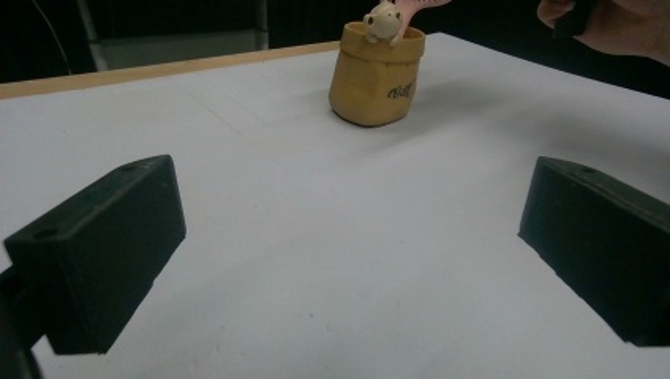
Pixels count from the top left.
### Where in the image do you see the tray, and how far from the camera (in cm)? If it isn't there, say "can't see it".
can't see it

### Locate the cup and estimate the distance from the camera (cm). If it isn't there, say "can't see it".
(x=376, y=75), 29 centimetres

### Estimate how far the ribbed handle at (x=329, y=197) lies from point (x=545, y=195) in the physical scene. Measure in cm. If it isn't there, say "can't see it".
can't see it

